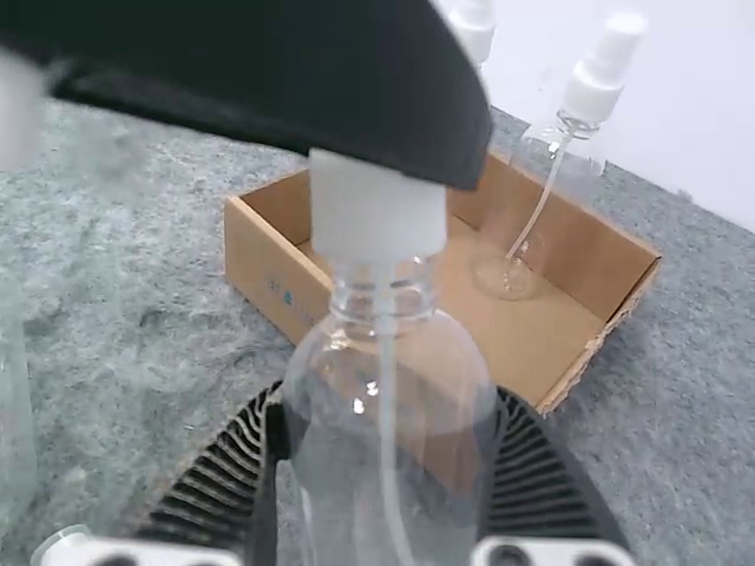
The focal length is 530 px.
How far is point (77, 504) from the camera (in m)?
0.19
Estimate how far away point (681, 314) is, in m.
0.33
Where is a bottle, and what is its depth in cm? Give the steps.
Location: (559, 153)
Opposite edges: (525, 132), (600, 175)
Apparent size = sqrt((600 - 525)**2 + (175 - 132)**2) = 86 px
Actual size ~ 4.0 cm
Distance = focal length * actual size / apparent size = 530 * 4.0 / 86 = 24.7 cm
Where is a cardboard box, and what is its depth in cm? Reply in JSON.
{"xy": [538, 342], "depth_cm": 28.3}
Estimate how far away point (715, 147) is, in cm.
40.0
